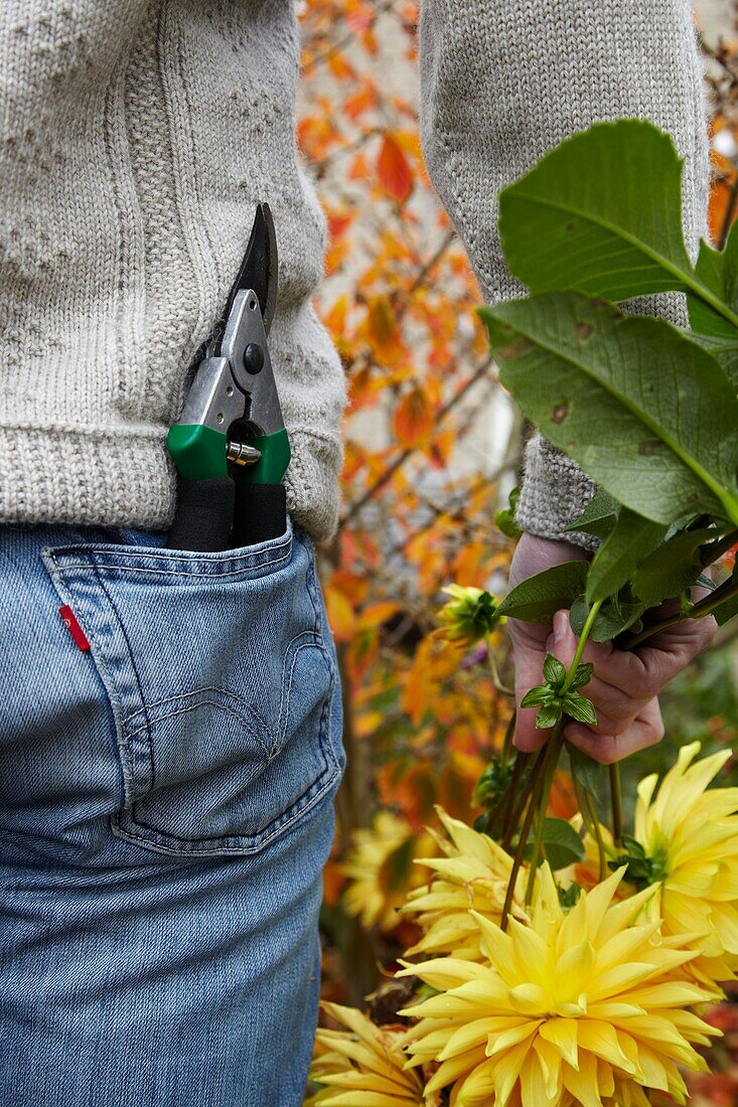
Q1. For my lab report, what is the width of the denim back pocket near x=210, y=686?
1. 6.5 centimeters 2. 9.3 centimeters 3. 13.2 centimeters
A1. 3. 13.2 centimeters

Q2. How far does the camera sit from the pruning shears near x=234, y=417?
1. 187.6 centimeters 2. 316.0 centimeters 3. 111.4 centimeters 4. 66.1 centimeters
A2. 4. 66.1 centimeters

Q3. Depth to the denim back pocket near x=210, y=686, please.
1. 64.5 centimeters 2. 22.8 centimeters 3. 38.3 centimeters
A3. 1. 64.5 centimeters

